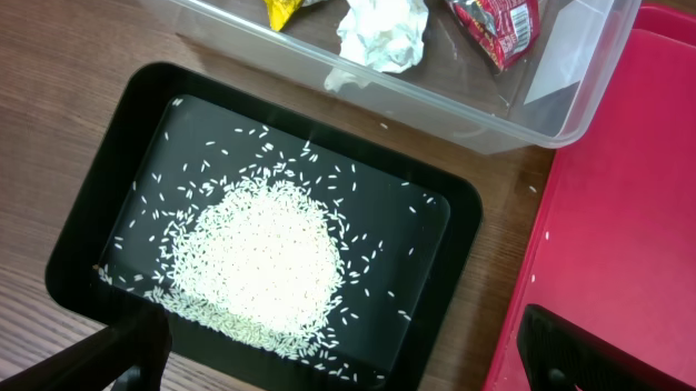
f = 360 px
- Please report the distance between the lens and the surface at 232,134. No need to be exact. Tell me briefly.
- Around 29 cm.
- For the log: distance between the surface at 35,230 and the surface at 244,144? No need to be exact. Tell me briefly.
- Approximately 18 cm.
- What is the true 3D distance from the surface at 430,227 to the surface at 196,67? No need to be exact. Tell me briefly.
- approx 23 cm
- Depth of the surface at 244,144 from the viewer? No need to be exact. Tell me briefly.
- Roughly 29 cm from the viewpoint.
